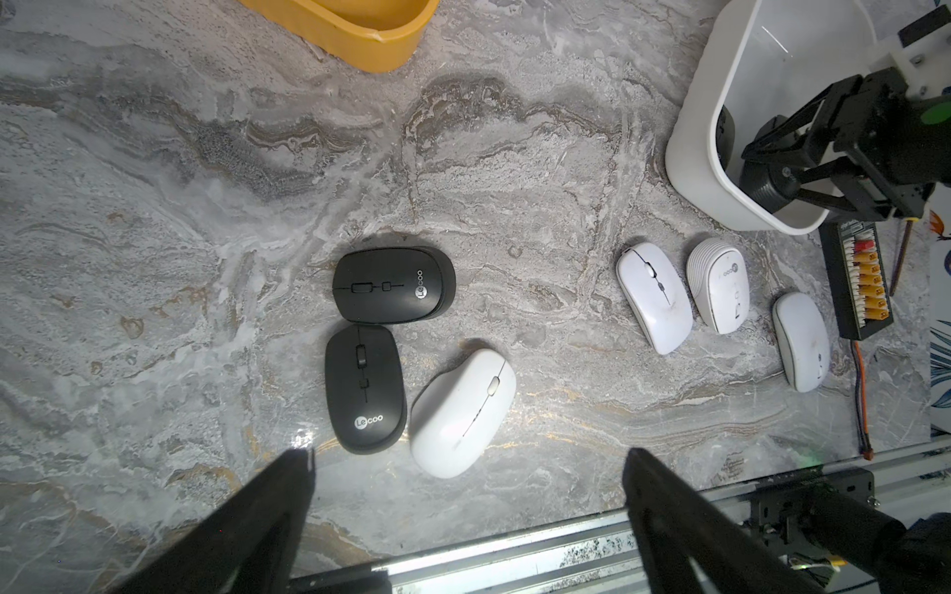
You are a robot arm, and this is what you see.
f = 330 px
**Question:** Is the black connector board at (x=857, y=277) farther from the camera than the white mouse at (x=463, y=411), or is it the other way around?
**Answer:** black connector board

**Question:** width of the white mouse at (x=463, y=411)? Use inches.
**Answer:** 2.7

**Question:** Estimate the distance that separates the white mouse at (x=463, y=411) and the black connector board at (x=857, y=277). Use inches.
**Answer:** 20.2

